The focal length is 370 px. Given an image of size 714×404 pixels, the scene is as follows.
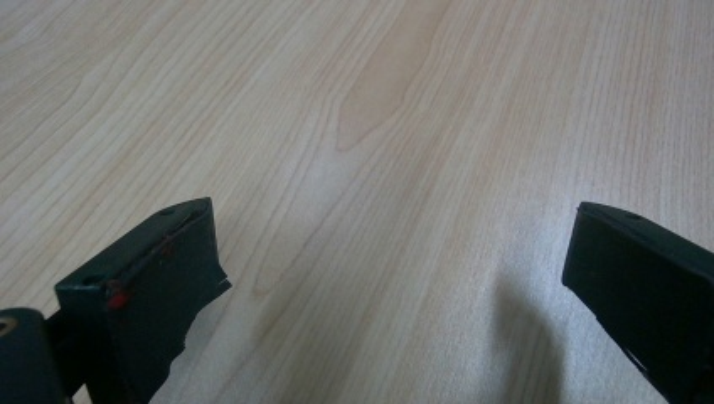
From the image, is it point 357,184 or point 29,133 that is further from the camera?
point 29,133

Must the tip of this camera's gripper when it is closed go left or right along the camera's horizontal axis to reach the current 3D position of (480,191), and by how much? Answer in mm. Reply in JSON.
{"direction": "right", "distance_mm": 33}

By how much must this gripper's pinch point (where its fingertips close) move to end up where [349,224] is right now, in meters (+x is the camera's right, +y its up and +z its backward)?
(-0.012, 0.000, -0.010)

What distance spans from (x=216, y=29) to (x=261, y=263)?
128 mm

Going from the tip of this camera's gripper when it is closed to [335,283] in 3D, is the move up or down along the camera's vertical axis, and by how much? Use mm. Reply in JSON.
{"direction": "down", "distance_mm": 18}

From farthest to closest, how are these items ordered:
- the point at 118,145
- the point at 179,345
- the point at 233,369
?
the point at 118,145 > the point at 233,369 > the point at 179,345

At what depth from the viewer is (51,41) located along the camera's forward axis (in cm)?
18.5

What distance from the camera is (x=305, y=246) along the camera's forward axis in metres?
0.121

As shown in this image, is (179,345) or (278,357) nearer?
(179,345)

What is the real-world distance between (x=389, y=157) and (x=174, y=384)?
99 millimetres

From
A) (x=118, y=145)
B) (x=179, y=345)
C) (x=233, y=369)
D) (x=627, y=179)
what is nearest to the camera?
(x=179, y=345)

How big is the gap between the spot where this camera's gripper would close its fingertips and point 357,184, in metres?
0.024

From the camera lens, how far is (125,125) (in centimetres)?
15.3

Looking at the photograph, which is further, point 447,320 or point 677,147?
point 677,147

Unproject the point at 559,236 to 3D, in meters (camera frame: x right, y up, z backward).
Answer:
(0.065, -0.011, -0.116)

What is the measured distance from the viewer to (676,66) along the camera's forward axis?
147 millimetres

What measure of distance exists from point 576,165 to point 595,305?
6.4 cm

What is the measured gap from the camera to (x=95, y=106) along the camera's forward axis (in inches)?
6.30

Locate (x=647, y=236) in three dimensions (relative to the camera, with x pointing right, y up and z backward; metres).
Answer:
(0.055, -0.007, -0.069)

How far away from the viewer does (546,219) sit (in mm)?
119

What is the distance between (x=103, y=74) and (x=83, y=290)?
0.515 feet

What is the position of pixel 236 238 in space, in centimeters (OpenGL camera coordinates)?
(-4.1, -1.2, -12.4)

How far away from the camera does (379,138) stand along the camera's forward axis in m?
0.140

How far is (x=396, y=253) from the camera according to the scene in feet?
0.385

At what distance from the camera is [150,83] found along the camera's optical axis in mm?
164

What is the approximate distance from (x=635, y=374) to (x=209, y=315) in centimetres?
12.1
